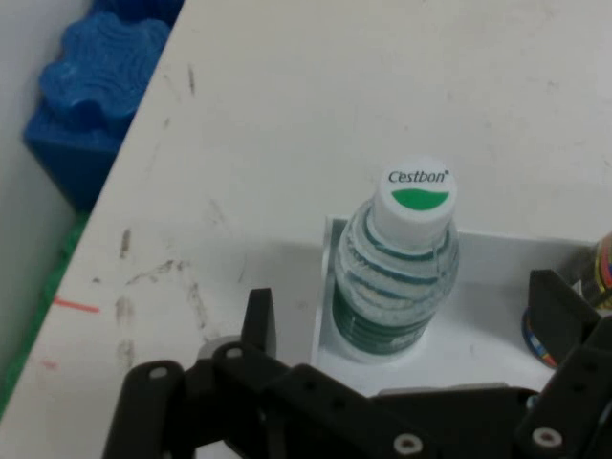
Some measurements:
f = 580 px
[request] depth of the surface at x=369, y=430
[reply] 9.8 cm
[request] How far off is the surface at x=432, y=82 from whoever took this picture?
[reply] 48.7 cm
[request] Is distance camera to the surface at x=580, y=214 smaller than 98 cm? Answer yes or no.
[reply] Yes
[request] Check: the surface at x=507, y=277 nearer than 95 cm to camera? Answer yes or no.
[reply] Yes
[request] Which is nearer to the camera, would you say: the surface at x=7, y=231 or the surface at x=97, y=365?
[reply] The surface at x=97, y=365
